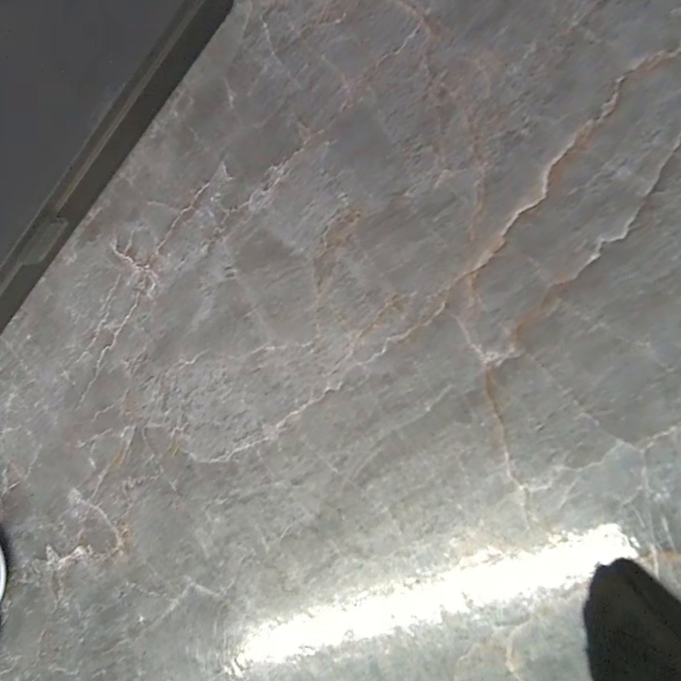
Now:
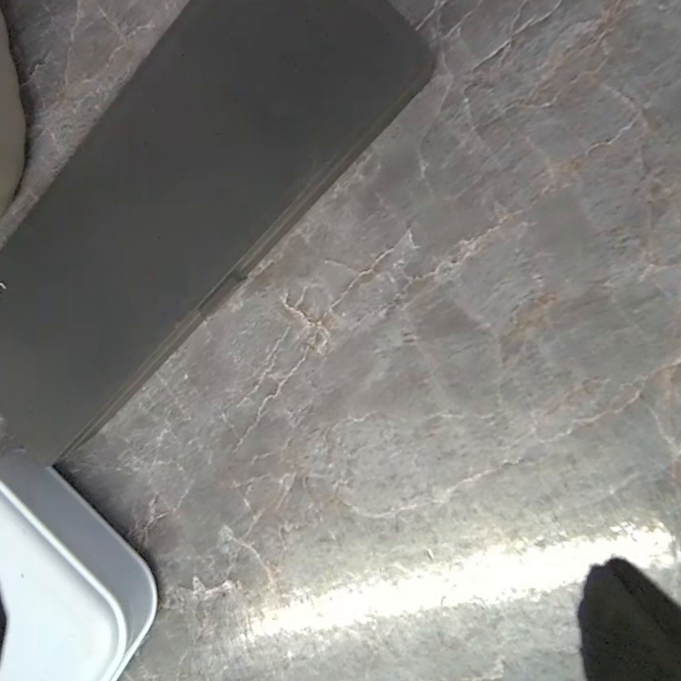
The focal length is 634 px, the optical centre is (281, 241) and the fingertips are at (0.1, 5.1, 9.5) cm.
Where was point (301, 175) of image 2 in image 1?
[98, 102]
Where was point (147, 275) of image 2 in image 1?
out of view
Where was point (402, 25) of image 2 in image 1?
out of view
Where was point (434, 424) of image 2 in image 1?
[259, 358]
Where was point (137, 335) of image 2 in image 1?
out of view
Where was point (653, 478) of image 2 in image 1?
[464, 389]
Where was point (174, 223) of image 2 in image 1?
out of view
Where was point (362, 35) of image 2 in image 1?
out of view
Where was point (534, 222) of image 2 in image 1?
[335, 140]
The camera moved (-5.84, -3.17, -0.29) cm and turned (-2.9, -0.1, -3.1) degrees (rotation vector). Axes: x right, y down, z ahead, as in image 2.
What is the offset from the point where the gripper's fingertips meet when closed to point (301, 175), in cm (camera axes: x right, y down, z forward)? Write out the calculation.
Same point in image 1: (98, 102)
Lens distortion: small
With the camera's turn undone = (98, 102) rotated by (2.9, 0.1, 3.1) degrees = (106, 58)
Parallax in x = 106 - 301 = -195 px
Pixels from centre = 106 - 281 = -175 px
Depth = (focal length · move right - pixels from centre · move ahead) / parallax = (634 · (-5.84) - (-175) · (-0.29)) / (-195) = (-3702.56 - 50.75) / (-195) = -3753.31 / (-195) = 19.2 cm
Right of the camera = (x - centre x) · depth / focal length = (301 - 281) · 19.2 / 634 = 0.6 cm
Down from the camera = (y - centre y) · depth / focal length = (175 - 241) · 19.2 / 634 = -2.0 cm
From the fingertips = (right, down, depth) - fingertips = (0.6, -2.0, 19.2) - (0.1, 5.1, 9.5) = (0.5, -7.1, 9.7) cm
Between the fingers? no
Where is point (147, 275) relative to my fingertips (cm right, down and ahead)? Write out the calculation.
Same point in image 1: out of view, so can't triangulate
Estimated depth ≈ 21.1 cm
Right of the camera = (x - centre x) · depth / focal length = (147 - 281) · 21.1 / 634 = -4.5 cm
Down from the camera = (y - centre y) · depth / focal length = (275 - 241) · 21.1 / 634 = 1.1 cm
From the fingertips = (right, down, depth) - fingertips = (-4.5, 1.1, 21.1) - (0.1, 5.1, 9.5) = (-4.6, -4.0, 11.6) cm
Between the fingers? no
